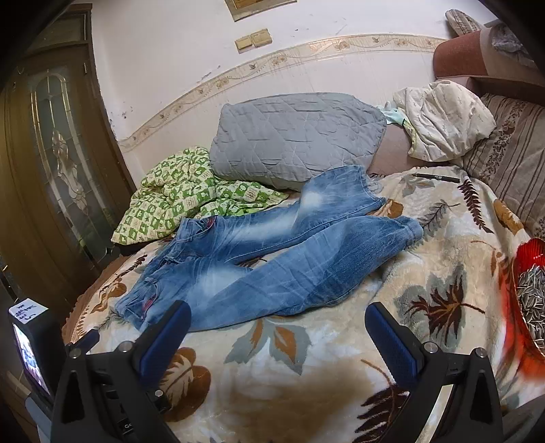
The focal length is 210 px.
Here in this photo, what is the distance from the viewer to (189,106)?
882mm

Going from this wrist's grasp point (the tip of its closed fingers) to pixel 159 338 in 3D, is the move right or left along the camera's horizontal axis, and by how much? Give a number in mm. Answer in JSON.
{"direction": "left", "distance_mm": 51}

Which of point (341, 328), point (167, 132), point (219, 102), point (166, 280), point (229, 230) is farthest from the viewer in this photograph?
point (167, 132)

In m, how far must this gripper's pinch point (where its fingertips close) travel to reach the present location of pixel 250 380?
0.15

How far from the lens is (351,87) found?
0.70m

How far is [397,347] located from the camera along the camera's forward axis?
69 millimetres

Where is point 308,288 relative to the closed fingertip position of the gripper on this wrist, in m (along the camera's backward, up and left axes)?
(-0.148, -0.029, -0.042)

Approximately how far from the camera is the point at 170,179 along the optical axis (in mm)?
737

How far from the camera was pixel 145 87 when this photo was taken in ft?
2.71

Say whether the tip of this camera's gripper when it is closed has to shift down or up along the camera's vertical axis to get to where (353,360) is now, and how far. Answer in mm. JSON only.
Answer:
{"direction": "down", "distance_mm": 92}

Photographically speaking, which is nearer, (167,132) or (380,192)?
(380,192)

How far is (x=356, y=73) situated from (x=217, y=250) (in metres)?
0.93

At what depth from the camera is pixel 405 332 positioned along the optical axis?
74mm

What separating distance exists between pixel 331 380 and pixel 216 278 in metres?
0.25

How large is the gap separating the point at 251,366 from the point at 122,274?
592 millimetres

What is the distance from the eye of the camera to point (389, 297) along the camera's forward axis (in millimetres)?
229

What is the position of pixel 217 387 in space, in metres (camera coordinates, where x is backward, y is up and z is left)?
(-0.199, -0.175, 0.070)

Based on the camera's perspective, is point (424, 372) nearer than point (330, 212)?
Yes

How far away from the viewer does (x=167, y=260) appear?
481 millimetres

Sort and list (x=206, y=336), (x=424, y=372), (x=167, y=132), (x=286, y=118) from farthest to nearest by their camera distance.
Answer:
(x=167, y=132)
(x=286, y=118)
(x=206, y=336)
(x=424, y=372)

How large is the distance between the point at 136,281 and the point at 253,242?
0.34m

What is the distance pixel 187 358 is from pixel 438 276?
0.38 metres

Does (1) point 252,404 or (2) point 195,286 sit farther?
(2) point 195,286

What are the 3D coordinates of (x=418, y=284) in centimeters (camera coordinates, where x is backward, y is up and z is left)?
(-21.1, -5.4, -17.5)

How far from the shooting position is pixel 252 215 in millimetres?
573

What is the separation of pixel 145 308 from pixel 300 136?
573 millimetres

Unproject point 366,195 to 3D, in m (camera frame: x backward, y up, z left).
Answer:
(-0.475, 0.111, -0.222)
